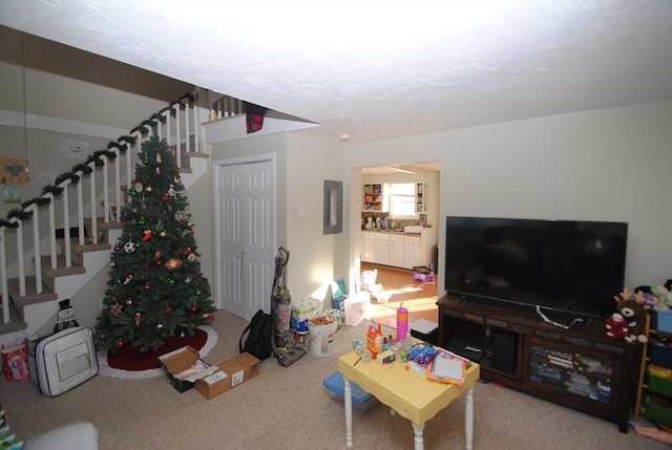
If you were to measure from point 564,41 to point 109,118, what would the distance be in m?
4.77

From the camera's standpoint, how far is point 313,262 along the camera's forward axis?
384cm

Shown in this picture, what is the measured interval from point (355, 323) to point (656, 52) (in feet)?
11.1

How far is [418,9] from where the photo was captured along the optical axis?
126 centimetres

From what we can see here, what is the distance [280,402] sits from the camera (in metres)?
2.43

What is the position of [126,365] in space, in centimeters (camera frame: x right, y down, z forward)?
(-191, 128, 289)

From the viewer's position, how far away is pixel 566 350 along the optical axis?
2.34 meters

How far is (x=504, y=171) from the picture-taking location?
119 inches

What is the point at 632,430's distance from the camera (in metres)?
2.15

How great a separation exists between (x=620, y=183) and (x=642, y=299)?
0.94 meters

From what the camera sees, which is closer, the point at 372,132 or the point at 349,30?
the point at 349,30

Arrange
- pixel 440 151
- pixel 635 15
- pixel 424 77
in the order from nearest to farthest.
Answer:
pixel 635 15
pixel 424 77
pixel 440 151

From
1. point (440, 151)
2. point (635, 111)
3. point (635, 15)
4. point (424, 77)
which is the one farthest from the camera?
point (440, 151)

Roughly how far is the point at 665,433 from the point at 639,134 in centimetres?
209

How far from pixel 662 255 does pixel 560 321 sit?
0.88m

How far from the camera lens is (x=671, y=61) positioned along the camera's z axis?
1711 mm

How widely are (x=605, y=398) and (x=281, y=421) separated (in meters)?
2.27

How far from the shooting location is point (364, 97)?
2271 millimetres

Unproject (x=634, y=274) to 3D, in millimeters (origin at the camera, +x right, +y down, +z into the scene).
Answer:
(2348, 388, 2492)

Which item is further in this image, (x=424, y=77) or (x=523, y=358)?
(x=523, y=358)

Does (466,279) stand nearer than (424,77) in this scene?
No

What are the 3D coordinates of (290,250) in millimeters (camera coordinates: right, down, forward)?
(-511, 282, 3549)

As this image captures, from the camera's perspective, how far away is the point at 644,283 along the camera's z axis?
2461 millimetres
